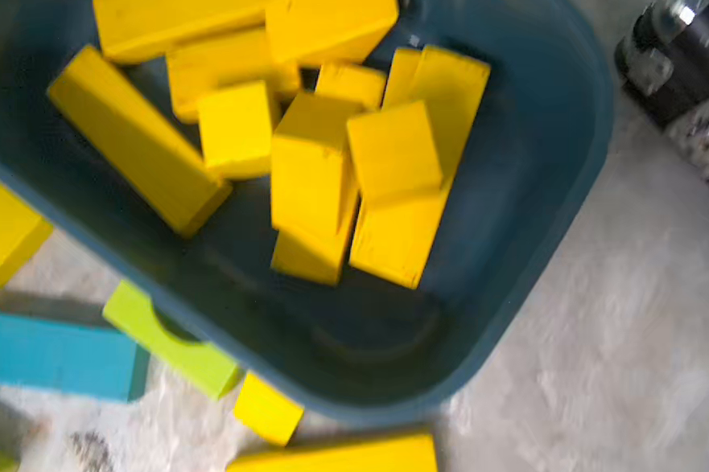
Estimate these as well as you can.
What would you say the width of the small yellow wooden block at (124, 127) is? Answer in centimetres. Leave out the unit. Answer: 3.1
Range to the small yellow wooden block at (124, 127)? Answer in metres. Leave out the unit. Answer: 0.245
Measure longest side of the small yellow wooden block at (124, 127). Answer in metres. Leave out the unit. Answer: 0.093
